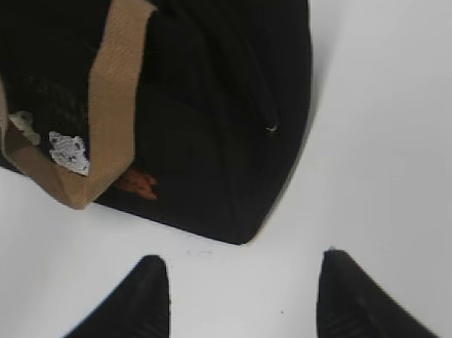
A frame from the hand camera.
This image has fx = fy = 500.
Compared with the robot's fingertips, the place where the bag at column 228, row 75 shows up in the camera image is higher.
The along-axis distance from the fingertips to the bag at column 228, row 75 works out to 15.9 cm.
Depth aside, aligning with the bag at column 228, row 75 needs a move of 0.5 cm left and 1.9 cm up.
